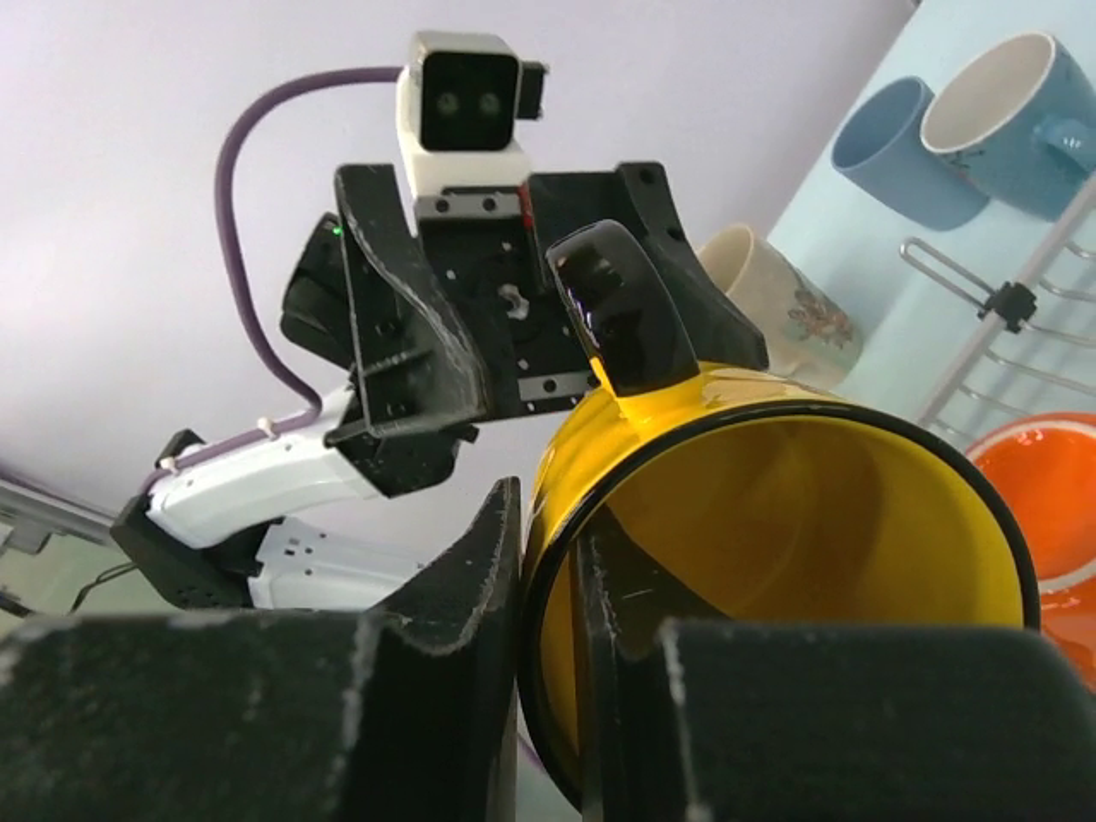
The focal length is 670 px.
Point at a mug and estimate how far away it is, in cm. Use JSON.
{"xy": [812, 338], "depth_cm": 52.2}
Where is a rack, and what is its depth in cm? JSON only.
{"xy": [1021, 367], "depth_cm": 38.6}
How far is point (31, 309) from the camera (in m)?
0.687
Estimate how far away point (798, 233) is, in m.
0.707
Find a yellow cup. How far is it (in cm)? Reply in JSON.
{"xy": [797, 504], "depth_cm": 17.8}
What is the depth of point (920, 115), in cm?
45.6
